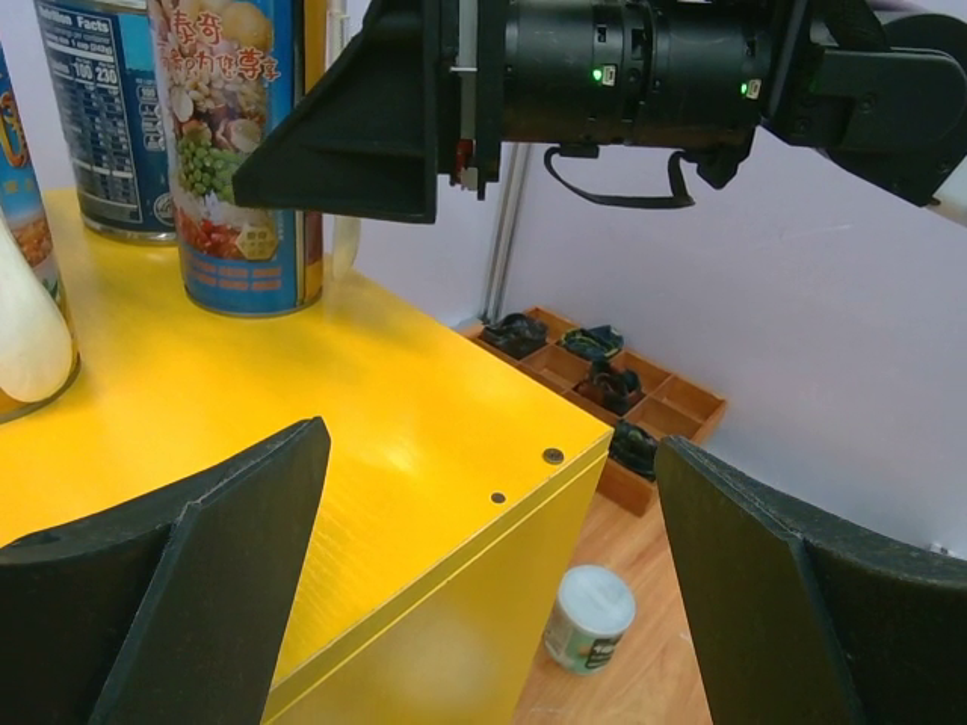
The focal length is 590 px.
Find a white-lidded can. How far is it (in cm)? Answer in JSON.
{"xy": [593, 615], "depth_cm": 49.2}
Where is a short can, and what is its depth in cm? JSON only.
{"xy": [21, 203], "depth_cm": 17.5}
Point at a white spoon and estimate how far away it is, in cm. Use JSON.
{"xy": [35, 333], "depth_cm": 18.1}
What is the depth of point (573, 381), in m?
0.862
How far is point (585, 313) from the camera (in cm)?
96.3
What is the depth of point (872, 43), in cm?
20.7
